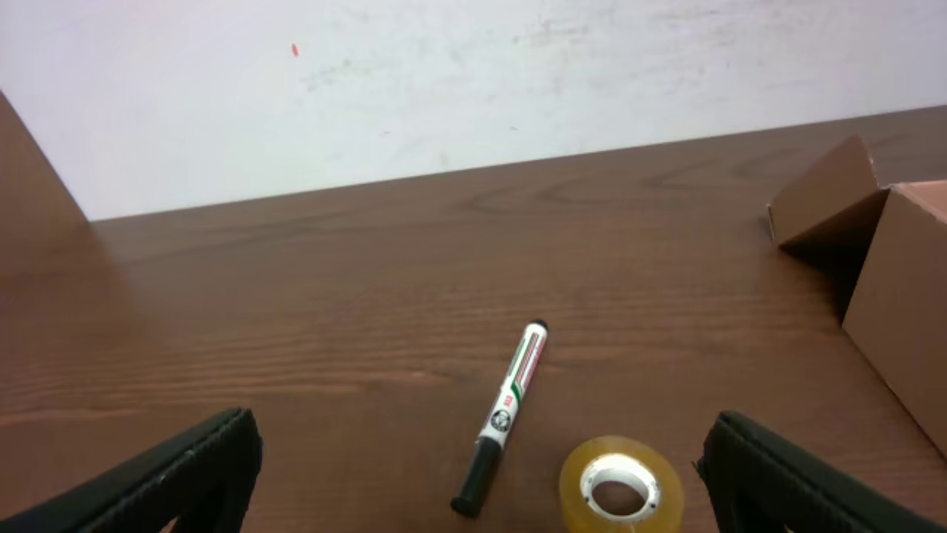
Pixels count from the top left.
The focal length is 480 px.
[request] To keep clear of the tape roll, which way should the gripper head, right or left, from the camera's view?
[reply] left
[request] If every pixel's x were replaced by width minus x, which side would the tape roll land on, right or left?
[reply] left
